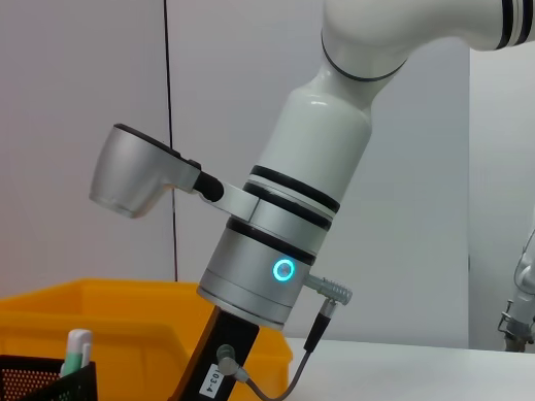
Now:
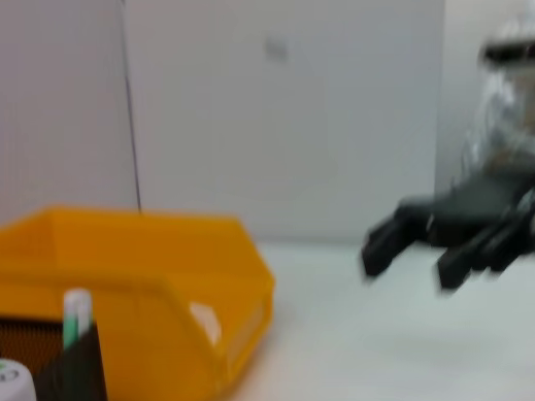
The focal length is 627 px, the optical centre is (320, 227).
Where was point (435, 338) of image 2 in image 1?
[466, 400]
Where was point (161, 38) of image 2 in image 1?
[201, 114]
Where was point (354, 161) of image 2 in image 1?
[385, 226]
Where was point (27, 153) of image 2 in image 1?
[65, 211]
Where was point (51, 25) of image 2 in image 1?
[96, 97]
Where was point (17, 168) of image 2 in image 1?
[54, 225]
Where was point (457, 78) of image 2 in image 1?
[505, 172]
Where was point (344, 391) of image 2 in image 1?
out of view
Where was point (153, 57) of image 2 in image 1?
[193, 132]
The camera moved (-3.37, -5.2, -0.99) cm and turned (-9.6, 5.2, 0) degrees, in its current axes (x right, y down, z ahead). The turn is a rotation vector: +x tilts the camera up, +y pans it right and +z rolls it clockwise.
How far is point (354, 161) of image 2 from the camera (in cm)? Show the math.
In image 1: (385, 226)
Lens distortion: small
Without the rotation = (385, 226) rotated by (9.6, -5.2, 0) degrees = (328, 120)
Parallax in y = 120 - 161 = -41 px
Pixels from centre = 120 - 227 = -107 px
Depth = (focal length * move down - pixels from centre * move ahead) / parallax = (627 * (-5.2) - (-107) * (-0.99)) / (-41) = (-3260.4 - 105.93) / (-41) = -3366.33 / (-41) = 82.1 cm
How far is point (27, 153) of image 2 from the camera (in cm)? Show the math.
In image 1: (65, 211)
Lens distortion: small
Without the rotation = (65, 211) rotated by (9.6, -5.2, 0) degrees = (-10, 101)
Parallax in y = 101 - 153 = -52 px
Pixels from centre = 101 - 227 = -126 px
Depth = (focal length * move down - pixels from centre * move ahead) / parallax = (627 * (-5.2) - (-126) * (-0.99)) / (-52) = (-3260.4 - 124.74) / (-52) = -3385.14 / (-52) = 65.1 cm
